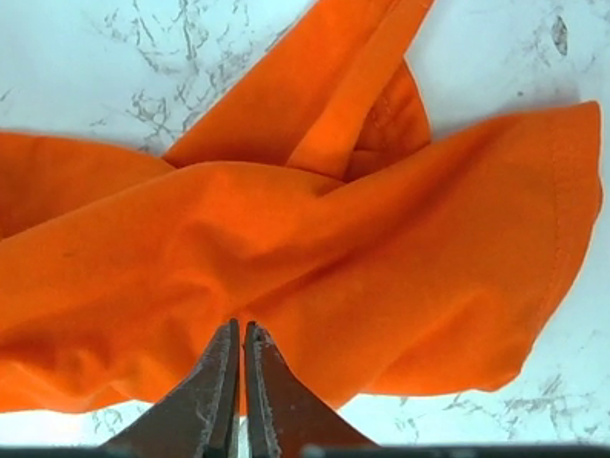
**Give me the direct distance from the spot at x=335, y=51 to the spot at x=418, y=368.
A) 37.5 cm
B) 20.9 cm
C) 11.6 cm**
C)

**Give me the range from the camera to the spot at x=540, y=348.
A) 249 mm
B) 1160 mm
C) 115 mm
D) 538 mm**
A)

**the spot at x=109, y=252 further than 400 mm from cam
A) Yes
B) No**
B)

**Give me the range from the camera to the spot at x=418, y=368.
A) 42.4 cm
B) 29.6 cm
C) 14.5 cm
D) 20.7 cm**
D)

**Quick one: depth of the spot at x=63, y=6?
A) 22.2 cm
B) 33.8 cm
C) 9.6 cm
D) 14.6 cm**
A)

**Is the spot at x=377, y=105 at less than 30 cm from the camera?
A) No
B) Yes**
B)

